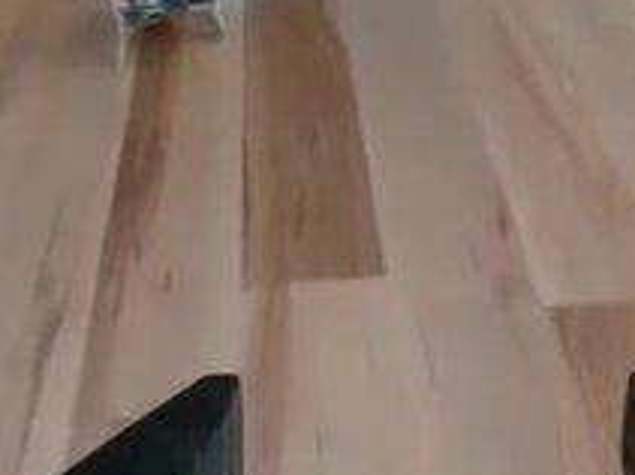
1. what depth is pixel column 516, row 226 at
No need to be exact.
The scene depth at pixel column 516, row 226 is 0.31 meters.
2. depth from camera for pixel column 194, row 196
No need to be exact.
The range from the camera to pixel column 194, row 196 is 0.34 meters.
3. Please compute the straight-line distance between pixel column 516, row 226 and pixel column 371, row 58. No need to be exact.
The 3D distance between pixel column 516, row 226 and pixel column 371, row 58 comes to 0.13 meters.
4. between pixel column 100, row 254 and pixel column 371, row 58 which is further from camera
Of pixel column 100, row 254 and pixel column 371, row 58, the one farther from the camera is pixel column 371, row 58.
